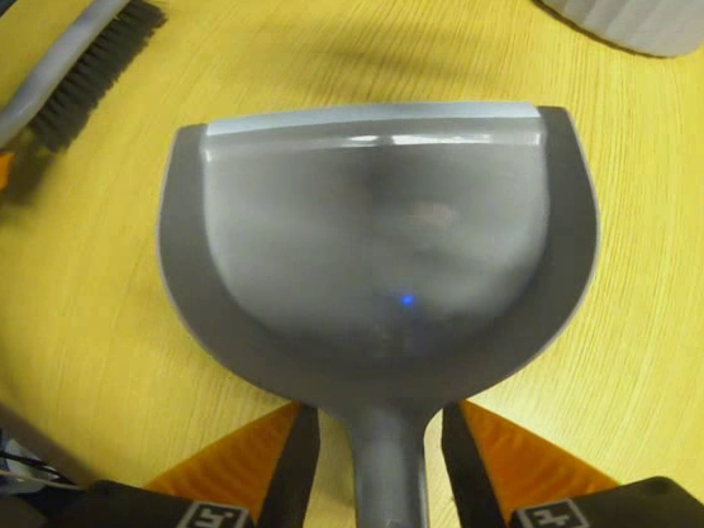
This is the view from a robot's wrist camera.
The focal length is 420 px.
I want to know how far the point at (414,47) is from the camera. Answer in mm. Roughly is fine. From where the picture was taken, the point at (414,47) is about 210 millimeters away.
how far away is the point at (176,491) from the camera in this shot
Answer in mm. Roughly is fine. The picture puts the point at (176,491) at a depth of 83 millimeters.
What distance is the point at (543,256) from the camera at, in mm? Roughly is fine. As far as I can tell, the point at (543,256) is 162 millimeters from the camera.
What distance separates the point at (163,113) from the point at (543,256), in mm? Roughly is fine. The distance of the point at (163,113) from the point at (543,256) is about 234 millimeters.
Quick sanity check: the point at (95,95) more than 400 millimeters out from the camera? no
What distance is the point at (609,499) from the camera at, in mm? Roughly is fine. Seen from the camera, the point at (609,499) lies at a depth of 63 millimeters.
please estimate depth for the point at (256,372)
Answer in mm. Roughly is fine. Along the camera's viewing axis, the point at (256,372) is 145 millimeters out.
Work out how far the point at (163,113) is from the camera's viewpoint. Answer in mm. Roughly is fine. The point at (163,113) lies at roughly 218 millimeters from the camera.
